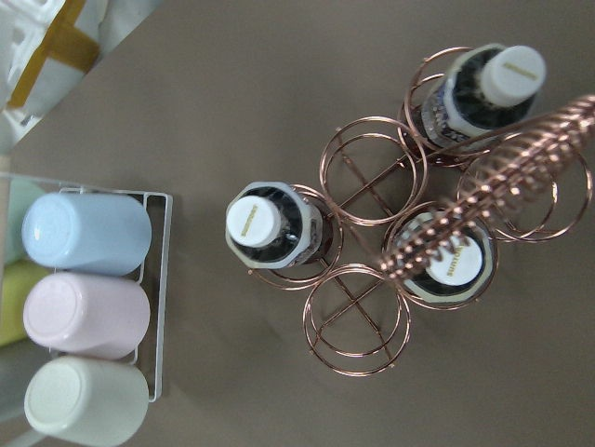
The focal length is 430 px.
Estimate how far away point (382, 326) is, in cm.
44.8
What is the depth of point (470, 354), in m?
0.437
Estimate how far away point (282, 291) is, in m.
0.461
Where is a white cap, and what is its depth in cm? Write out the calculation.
Pixel: (513, 74)
Edge pixels: (498, 54), (527, 98)
Size in the image = √((527 - 498)² + (98 - 54)²) = 53 px
Physical size ≈ 3.2 cm
Distance = focal length · physical size / size in the image = 430 · 3.2 / 53 = 26.0 cm
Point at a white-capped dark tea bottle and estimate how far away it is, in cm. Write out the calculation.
Pixel: (275, 230)
Edge pixels: (278, 182), (278, 268)
Size in the image = 268 - 182 = 86 px
Physical size ≈ 6.4 cm
Distance = focal length · physical size / size in the image = 430 · 6.4 / 86 = 32.0 cm
